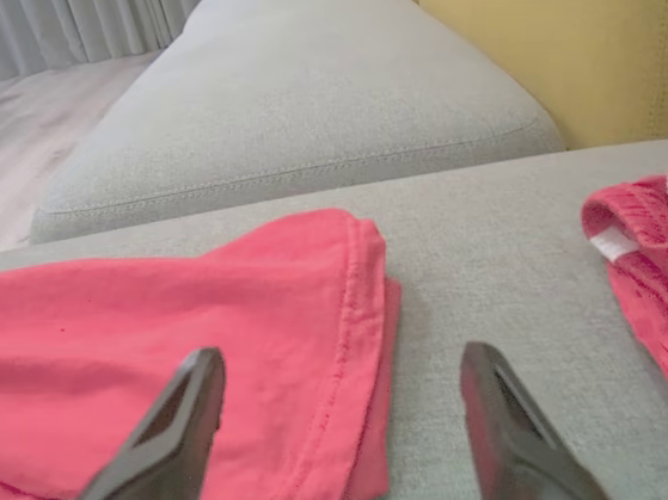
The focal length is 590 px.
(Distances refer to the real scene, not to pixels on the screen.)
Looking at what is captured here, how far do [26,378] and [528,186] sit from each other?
287 millimetres

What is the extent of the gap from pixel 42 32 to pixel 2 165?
1.858 meters

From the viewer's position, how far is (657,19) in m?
0.501

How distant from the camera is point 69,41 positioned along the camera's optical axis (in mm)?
3515

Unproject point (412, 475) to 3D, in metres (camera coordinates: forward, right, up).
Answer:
(0.176, 0.025, -0.070)

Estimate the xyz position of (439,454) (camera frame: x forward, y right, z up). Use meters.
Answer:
(0.182, 0.034, -0.065)

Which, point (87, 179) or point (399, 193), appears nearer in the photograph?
point (399, 193)

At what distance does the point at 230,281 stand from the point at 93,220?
1.284 ft

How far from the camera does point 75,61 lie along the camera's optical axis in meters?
3.566

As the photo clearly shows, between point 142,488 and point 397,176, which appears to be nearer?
point 142,488

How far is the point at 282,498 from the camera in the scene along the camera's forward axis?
0.510ft

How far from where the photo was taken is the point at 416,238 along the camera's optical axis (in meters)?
0.309

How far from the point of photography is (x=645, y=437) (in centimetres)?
17.7

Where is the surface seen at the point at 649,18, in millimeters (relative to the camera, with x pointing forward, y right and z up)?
(507, 262, 192)

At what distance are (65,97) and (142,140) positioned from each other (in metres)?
2.460

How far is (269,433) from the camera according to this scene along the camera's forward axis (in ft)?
0.582

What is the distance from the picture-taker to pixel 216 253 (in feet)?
0.858

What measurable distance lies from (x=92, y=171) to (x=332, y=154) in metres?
0.247

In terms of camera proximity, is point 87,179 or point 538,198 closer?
point 538,198

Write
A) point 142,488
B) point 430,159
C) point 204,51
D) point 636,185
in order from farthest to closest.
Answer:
point 204,51 > point 430,159 > point 636,185 > point 142,488

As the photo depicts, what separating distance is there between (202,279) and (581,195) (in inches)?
8.77

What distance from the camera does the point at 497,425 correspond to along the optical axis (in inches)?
3.29

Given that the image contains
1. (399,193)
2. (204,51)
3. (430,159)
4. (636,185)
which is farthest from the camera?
(204,51)
